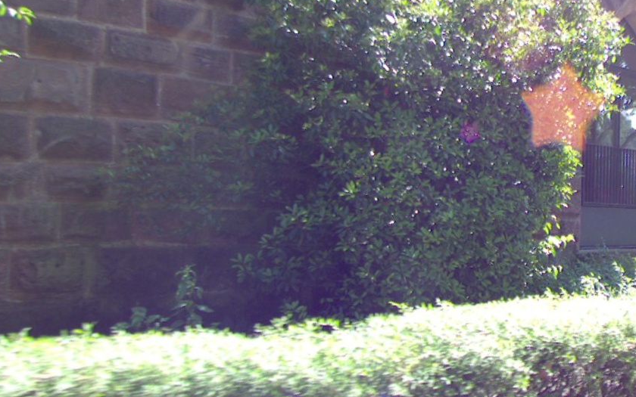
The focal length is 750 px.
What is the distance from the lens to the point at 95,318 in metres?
7.46

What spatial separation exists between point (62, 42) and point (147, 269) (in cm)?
218

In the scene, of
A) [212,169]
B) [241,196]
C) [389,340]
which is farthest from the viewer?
[212,169]

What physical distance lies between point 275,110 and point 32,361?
3.08 metres

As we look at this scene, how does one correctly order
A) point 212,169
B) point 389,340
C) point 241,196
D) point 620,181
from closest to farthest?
point 241,196, point 389,340, point 212,169, point 620,181

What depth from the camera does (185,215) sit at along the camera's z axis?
7.89 metres

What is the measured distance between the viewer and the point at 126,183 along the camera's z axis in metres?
7.37

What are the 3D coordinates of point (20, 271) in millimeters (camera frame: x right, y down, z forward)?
(-2645, 640, 7130)

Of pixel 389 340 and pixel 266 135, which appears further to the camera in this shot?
pixel 266 135

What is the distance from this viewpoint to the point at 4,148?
7.04m

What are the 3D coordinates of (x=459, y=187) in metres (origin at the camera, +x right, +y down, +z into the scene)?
(1.39, -0.11, 7.25)

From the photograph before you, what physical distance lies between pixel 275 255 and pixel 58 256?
198 centimetres

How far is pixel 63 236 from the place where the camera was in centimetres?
736

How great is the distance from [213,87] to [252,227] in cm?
150

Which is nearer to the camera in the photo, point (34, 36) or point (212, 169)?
point (34, 36)

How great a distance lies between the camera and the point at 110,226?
7.58m

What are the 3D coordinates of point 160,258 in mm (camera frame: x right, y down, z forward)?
(-1543, 591, 7770)

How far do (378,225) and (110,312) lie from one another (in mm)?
2731

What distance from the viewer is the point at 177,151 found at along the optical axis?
714 cm

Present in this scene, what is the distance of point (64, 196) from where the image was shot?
7337 mm

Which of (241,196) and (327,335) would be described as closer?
(241,196)

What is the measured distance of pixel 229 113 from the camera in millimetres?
8047

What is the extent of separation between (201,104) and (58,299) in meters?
2.29
